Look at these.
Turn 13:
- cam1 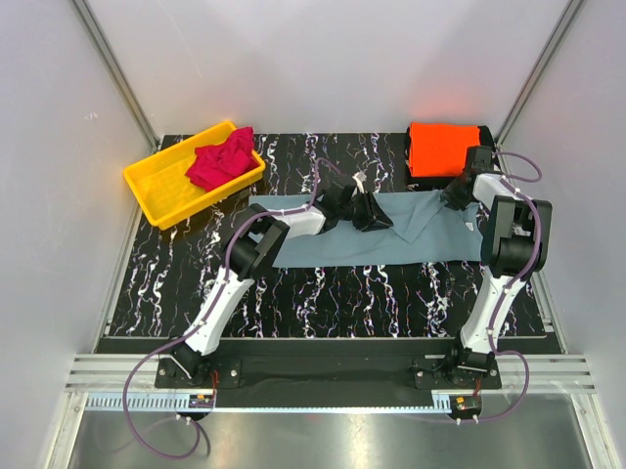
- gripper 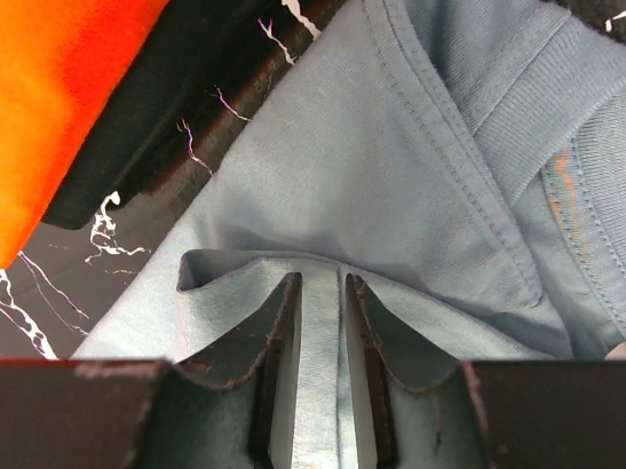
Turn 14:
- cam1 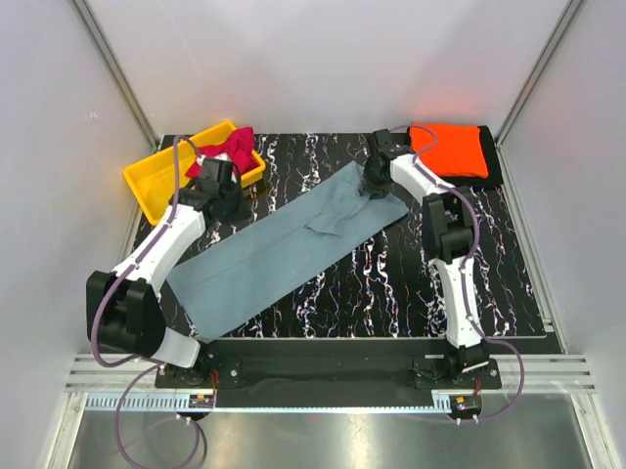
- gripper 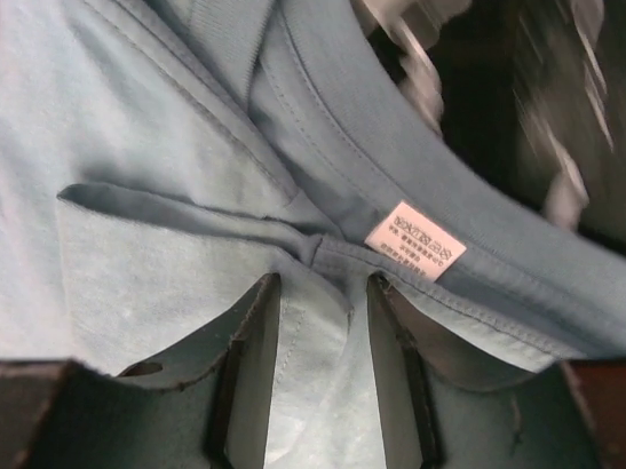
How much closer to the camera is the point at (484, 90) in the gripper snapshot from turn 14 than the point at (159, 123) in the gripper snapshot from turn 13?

3.5 centimetres.

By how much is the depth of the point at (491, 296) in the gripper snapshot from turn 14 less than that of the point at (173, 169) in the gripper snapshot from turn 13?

3.5 centimetres.

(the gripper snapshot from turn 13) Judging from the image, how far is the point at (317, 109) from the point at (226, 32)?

3.4 centimetres.

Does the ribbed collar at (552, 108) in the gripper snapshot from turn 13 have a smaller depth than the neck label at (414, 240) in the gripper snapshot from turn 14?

Yes.

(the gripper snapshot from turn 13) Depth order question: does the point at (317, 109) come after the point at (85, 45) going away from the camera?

Yes.

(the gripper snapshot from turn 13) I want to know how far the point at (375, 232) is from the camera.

14.5 centimetres.

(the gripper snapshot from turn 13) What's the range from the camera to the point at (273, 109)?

13.9 centimetres.

